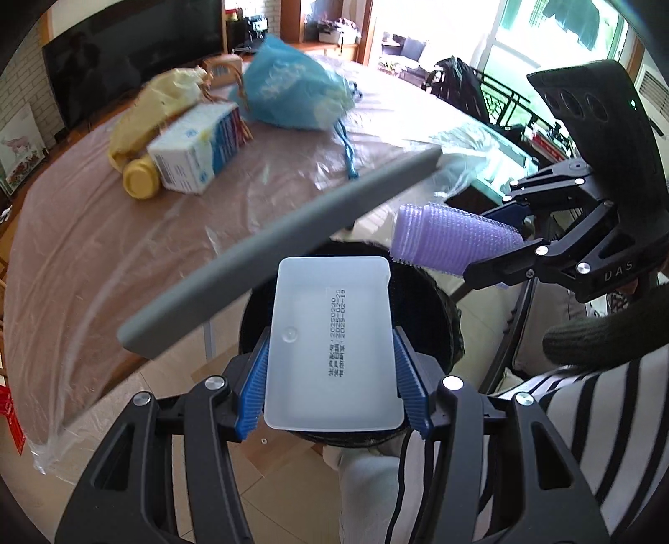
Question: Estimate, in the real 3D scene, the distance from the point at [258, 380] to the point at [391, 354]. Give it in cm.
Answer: The distance is about 5.2 cm.

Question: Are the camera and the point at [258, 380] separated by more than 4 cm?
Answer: yes

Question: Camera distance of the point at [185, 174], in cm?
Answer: Somewhere near 15.8 cm.

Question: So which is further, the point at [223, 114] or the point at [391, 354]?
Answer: The point at [223, 114] is the farther one.

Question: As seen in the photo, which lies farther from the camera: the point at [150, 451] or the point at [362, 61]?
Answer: The point at [362, 61], I'd say.

